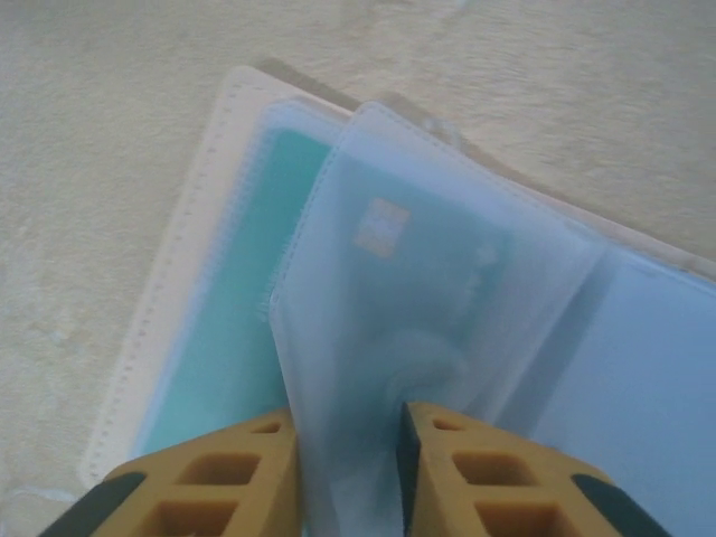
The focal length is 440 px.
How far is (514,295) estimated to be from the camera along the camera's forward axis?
0.305 feet

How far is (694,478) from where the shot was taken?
0.088m

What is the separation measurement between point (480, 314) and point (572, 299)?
19mm

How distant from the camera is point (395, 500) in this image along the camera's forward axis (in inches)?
3.91

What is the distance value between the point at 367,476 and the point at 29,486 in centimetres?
9.2

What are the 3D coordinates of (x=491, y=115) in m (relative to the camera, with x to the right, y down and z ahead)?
(0.029, -0.032, 0.093)

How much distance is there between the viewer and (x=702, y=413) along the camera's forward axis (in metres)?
0.087

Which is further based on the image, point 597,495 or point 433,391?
point 433,391

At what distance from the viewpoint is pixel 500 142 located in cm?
9.3

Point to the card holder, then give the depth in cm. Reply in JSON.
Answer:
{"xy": [168, 324], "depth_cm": 10.8}

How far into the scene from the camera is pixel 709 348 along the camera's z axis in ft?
0.284

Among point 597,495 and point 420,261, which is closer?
point 597,495

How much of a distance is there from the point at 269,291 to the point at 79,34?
0.261 ft

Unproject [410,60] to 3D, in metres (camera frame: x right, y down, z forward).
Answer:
(0.012, -0.045, 0.095)

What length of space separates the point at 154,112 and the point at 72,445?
0.088m

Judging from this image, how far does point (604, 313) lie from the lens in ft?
0.295

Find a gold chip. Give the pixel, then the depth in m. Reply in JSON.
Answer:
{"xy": [386, 224], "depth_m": 0.096}

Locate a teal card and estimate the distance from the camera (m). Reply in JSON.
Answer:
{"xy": [241, 291], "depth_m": 0.104}

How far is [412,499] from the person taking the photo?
7.7 centimetres

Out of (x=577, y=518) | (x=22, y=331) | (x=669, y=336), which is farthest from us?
(x=22, y=331)
